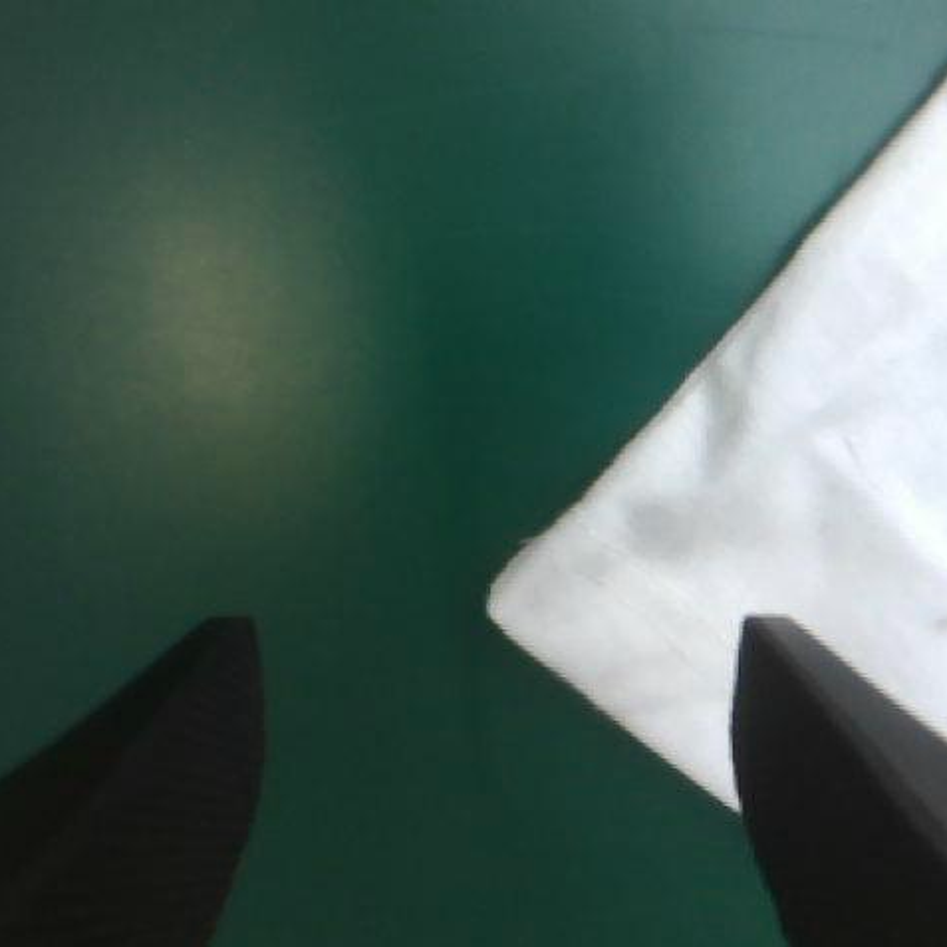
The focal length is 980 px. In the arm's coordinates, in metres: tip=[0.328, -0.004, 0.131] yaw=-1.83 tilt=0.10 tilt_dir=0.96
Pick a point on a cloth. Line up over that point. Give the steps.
Cloth: at (866, 475)
Where the gripper would land: (529, 520)
Gap right in the image ≈ 0.054 m
Gap up in the image ≈ 0.008 m
Image right, in the arm's axes = (cos(yaw), sin(yaw)) = (cos(-1.83), sin(-1.83)) = (-0.256, -0.967)
Image up, in the arm's axes = (-sin(yaw), cos(yaw)) = (0.967, -0.256)
Move = gap right × image right + gap up × image up = 0.054 × (-0.256, -0.967) + 0.008 × (0.967, -0.256) = (-0.006, -0.054) m
New position = tip + move = (0.328, -0.004) + (-0.006, -0.054) = (0.322, -0.058) m
Distance to move = √((-0.006)² + (-0.054)²) = 0.054 m
Lined up already (within 0.02 m)? 0.054 ≥ 0.02, so no
